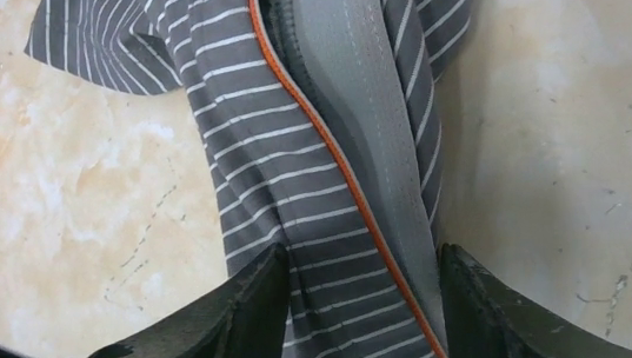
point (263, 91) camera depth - 130 mm
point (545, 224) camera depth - 135 mm
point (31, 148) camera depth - 246 mm
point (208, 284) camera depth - 198 mm
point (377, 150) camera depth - 126 mm
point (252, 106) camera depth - 132 mm
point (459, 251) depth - 133 mm
